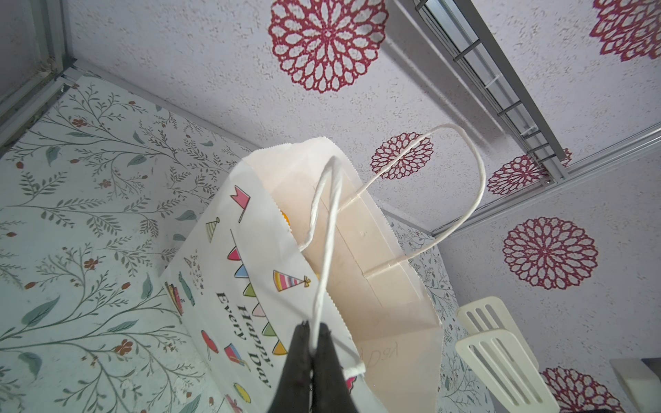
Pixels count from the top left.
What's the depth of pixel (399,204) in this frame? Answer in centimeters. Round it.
84 centimeters

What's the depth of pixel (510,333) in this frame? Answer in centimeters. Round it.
22 centimeters

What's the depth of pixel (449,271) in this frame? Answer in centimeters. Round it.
92 centimeters

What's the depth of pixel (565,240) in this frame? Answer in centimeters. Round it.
68 centimeters

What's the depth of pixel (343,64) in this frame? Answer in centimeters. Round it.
46 centimeters

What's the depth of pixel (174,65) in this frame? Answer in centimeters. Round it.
45 centimeters

